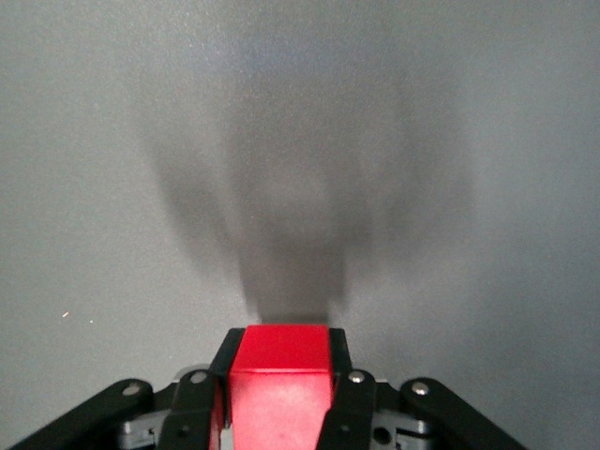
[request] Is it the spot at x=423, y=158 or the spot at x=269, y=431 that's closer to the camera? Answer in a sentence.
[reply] In the depth comparison of the spot at x=423, y=158 and the spot at x=269, y=431, the closer one is the spot at x=269, y=431.
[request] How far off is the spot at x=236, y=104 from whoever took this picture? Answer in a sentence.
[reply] From where the picture was taken, the spot at x=236, y=104 is about 157 mm away.
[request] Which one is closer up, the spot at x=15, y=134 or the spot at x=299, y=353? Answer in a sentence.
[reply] Weighing the spot at x=15, y=134 against the spot at x=299, y=353 for camera distance, the nearer is the spot at x=299, y=353.
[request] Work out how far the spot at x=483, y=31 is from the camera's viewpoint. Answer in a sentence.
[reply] The distance between the camera and the spot at x=483, y=31 comes out to 151 mm.
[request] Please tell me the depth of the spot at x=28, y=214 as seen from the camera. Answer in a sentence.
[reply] The spot at x=28, y=214 sits 168 mm from the camera.
